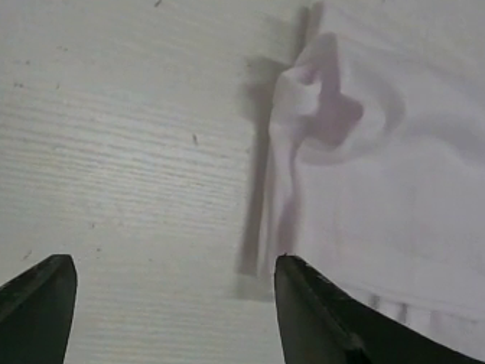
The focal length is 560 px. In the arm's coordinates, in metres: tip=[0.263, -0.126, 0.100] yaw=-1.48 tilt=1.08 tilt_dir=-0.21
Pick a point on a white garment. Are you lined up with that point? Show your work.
White garment: at (394, 155)
Going straight down, the gripper lands at: (69, 270)
Error right in the image ≈ 0.188 m
Error up in the image ≈ 0.066 m
Image right, in the arm's axes = (cos(yaw), sin(yaw)) = (cos(-1.48), sin(-1.48)) = (0.091, -0.996)
Image up, in the arm's axes = (-sin(yaw), cos(yaw)) = (0.996, 0.091)
Move = error right × image right + error up × image up = 0.188 × (0.091, -0.996) + 0.066 × (0.996, 0.091) = (0.083, -0.181) m
New position = tip + move = (0.263, -0.126) + (0.083, -0.181) = (0.346, -0.307) m
Distance to move = √(0.083² + (-0.181)²) = 0.199 m
Lined up (within 0.02 m)? 0.199 ≥ 0.02, so no
